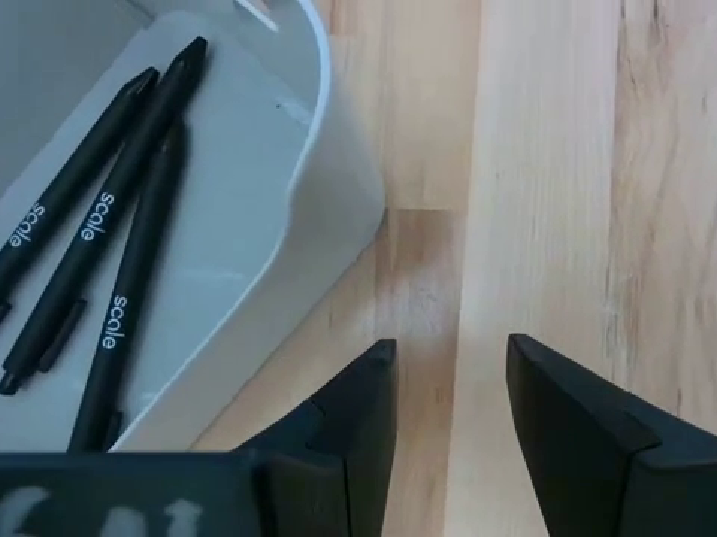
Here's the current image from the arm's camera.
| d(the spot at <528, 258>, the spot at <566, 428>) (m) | 0.079 |
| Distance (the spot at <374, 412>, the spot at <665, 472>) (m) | 0.040 |
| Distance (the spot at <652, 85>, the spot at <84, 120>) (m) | 0.194 |
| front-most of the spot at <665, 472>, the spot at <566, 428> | spot at <665, 472> |
